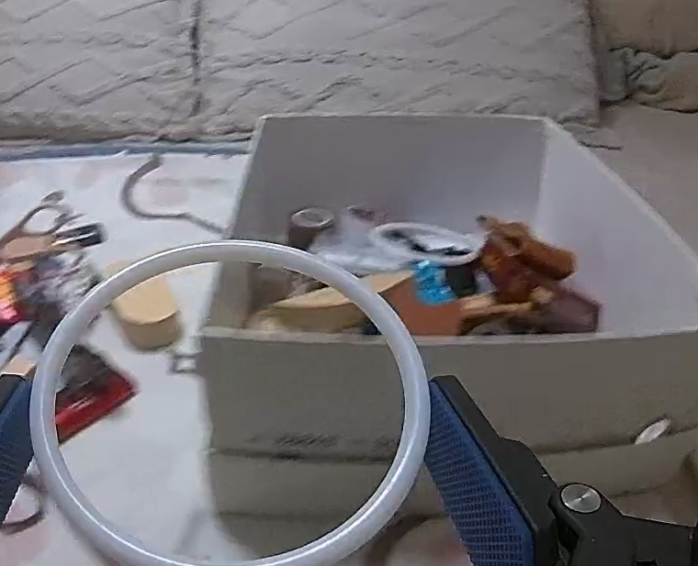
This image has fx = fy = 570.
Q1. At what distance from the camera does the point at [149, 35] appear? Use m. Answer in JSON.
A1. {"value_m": 0.785}

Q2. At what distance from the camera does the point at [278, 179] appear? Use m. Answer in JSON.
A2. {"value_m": 0.490}

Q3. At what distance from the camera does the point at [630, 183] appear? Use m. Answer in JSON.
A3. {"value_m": 0.690}

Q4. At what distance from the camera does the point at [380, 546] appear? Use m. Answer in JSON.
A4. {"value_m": 0.255}

